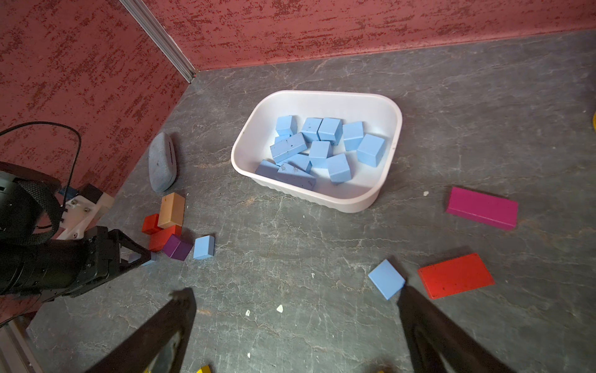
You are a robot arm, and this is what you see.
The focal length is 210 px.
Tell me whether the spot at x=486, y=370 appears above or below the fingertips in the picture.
below
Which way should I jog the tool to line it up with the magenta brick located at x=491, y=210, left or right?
right
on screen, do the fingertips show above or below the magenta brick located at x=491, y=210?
below
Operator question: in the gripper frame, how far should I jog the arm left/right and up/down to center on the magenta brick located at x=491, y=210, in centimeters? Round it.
22cm right; 4cm down
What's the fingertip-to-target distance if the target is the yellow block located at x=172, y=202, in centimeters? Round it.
38cm
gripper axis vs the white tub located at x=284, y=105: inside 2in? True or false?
true
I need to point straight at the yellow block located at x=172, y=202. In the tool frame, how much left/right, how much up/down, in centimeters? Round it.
23cm left; 12cm down
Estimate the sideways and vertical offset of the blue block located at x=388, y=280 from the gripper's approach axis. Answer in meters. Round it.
0.11m right; 0.11m down
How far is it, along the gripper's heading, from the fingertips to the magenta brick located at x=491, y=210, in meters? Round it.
0.14m
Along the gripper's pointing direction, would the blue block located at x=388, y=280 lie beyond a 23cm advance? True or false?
false
